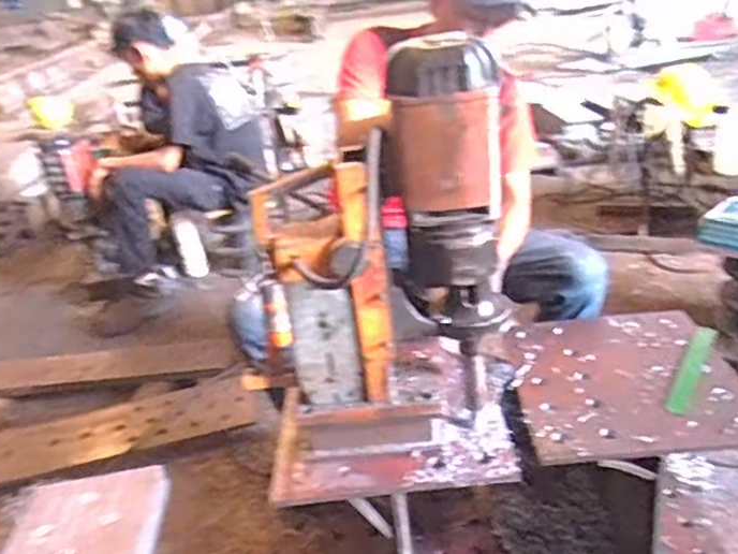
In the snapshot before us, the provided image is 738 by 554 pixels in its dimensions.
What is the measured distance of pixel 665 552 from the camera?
51.67 inches

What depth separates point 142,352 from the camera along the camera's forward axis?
92.58 inches

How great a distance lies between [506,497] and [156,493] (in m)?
0.760

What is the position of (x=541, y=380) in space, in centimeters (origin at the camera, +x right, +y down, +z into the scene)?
(31.8, 19.1, 121.8)

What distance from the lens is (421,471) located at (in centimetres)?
105.6

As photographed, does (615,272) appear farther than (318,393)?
Yes

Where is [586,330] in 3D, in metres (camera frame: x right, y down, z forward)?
(0.451, 0.110, 1.366)

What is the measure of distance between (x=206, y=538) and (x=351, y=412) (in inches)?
27.92

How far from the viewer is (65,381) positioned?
7.464 feet

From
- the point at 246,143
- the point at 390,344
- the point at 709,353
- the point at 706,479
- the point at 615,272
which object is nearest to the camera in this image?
the point at 390,344

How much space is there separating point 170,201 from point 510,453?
2.178 metres

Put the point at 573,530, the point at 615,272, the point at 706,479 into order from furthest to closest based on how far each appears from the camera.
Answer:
1. the point at 615,272
2. the point at 706,479
3. the point at 573,530

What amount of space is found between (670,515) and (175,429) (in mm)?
1288

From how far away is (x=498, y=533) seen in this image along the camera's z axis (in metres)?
1.368

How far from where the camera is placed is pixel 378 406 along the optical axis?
3.459ft

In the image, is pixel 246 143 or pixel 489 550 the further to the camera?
pixel 246 143

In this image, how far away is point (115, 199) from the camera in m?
2.779

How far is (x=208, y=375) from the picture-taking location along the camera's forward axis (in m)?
2.111

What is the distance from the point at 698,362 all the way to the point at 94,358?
1962mm

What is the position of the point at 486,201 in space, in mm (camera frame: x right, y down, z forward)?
(159, -102, 893)

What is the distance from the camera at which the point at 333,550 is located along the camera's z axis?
1405mm

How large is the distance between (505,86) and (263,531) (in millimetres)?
1158
